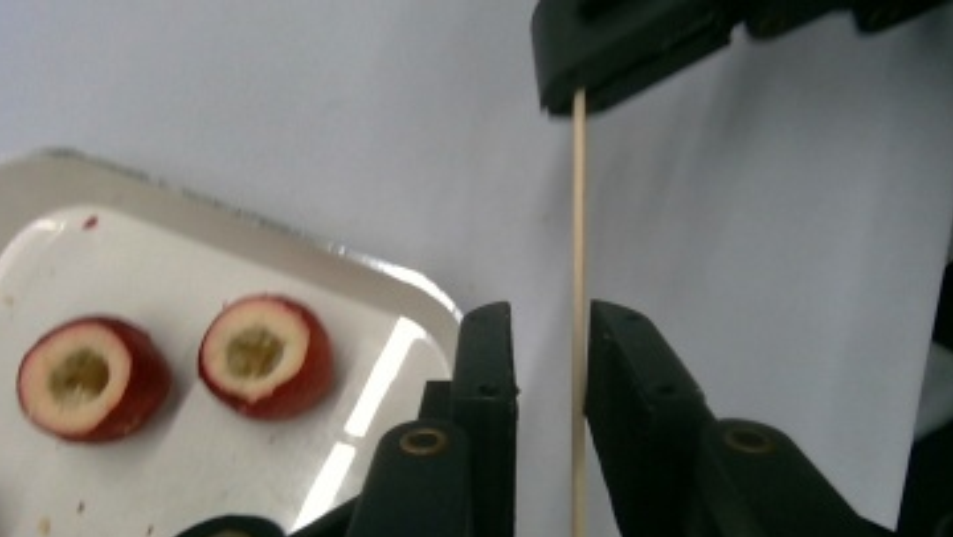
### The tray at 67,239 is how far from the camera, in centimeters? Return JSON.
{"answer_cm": 16.2}

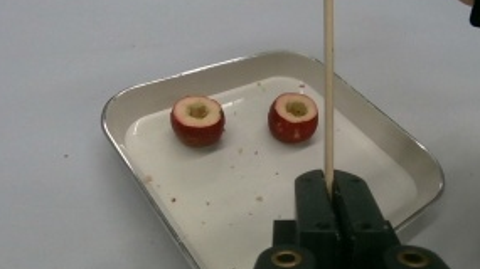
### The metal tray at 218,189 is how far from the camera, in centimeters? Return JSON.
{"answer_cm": 19.1}

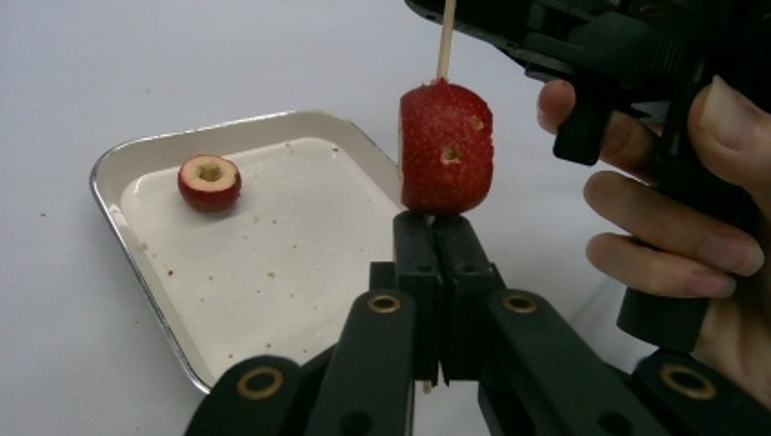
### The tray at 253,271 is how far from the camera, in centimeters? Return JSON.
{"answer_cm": 18.5}

